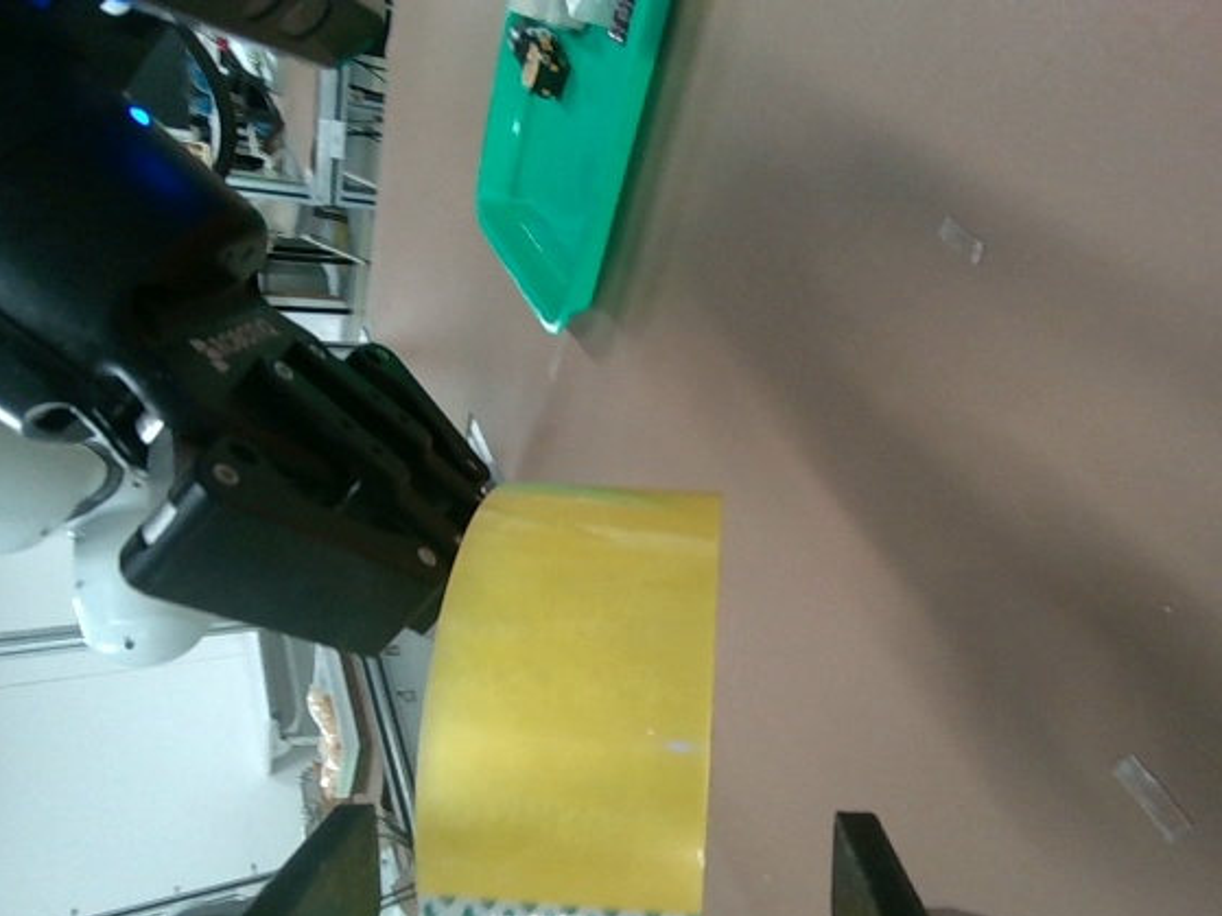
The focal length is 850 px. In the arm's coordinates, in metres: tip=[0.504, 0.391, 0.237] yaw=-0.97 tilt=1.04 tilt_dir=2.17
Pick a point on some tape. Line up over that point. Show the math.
Tape: pixel (576, 733)
Spot straight below the gripper: (612, 836)
Gap right in the image: about 0.011 m, after correcting for the viewing angle (in raw pixels, the point is left of the landing spot)
Gap up in the image: about 0.027 m
Image right, in the arm's axes = (cos(yaw), sin(yaw)) = (cos(-0.97), sin(-0.97)) = (0.565, -0.825)
Image up, in the arm's axes = (-sin(yaw), cos(yaw)) = (0.825, 0.565)
Move = gap right * image right + gap up * image up = 0.011 * (0.565, -0.825) + 0.027 * (0.825, 0.565) = (0.028, 0.006) m
Goal = tip + move = (0.504, 0.391) + (0.028, 0.006) = (0.532, 0.397) m
Distance to move = sqrt(0.028^2 + 0.006^2) = 0.029 m
Lined up before moving (within 0.02 m)? 0.029 >= 0.02, so no
